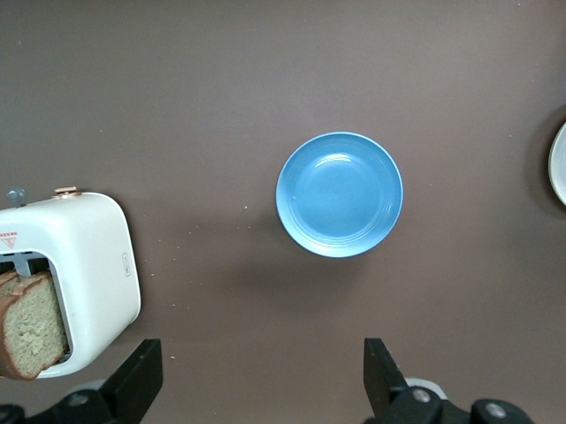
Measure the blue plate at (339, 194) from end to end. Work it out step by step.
Physical span ≈ 19.8 cm
Edge pixels: (276, 194), (402, 194)
Apparent span = 402 - 276 = 126 px
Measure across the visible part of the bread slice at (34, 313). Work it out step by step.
Physical span ≈ 11.7 cm
Edge pixels: (34, 275), (34, 378)
Apparent span = 378 - 275 = 103 px
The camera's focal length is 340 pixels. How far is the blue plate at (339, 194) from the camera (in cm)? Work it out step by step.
Depth = focal length * physical span / apparent span = 340 * 19.8 / 126 = 53.4 cm
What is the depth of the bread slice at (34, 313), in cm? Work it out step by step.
Depth = focal length * physical span / apparent span = 340 * 11.7 / 103 = 38.6 cm
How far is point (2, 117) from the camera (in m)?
0.536
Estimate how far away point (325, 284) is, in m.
0.589
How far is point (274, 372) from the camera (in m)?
0.619
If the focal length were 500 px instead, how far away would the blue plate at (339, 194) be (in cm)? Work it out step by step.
Depth = focal length * physical span / apparent span = 500 * 19.8 / 126 = 78.6 cm
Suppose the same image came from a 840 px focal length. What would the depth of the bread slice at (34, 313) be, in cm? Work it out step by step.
Depth = focal length * physical span / apparent span = 840 * 11.7 / 103 = 95.4 cm
